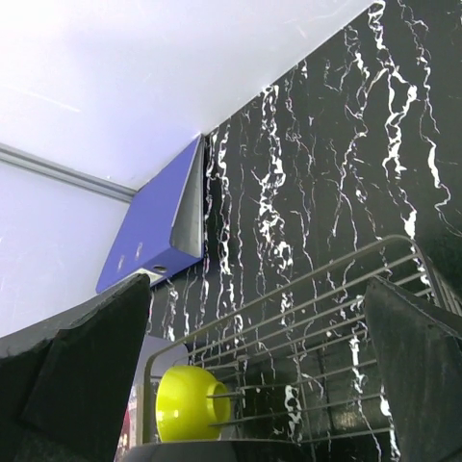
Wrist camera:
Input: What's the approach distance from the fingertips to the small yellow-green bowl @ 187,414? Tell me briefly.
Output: 4.1 centimeters.
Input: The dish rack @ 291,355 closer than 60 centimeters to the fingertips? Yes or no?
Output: Yes
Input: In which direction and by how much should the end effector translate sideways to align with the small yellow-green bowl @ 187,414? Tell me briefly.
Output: Roughly 8.0 centimeters to the left.
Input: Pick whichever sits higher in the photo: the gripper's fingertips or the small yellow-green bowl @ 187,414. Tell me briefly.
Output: In the photo, the gripper's fingertips appear higher than the small yellow-green bowl @ 187,414.
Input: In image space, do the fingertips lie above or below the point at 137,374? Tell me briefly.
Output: The fingertips appear above the point at 137,374 in the photo.
